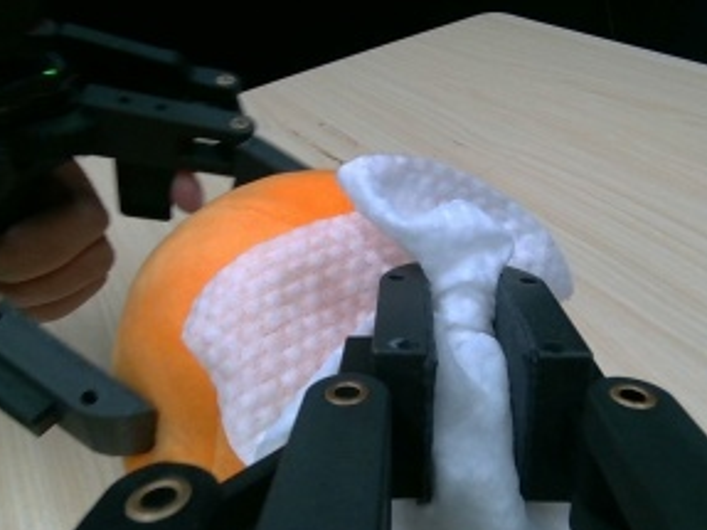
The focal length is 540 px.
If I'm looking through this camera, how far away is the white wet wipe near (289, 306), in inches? 4.2 inches or so.
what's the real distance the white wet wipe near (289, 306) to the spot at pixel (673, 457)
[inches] About 2.8 inches.
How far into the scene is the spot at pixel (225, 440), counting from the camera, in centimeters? About 10.0 centimeters.
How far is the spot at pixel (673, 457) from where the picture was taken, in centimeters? I'd estimate 5.4 centimeters.
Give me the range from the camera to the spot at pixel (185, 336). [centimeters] It's 10.6 centimeters away.
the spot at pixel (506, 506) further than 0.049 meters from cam yep
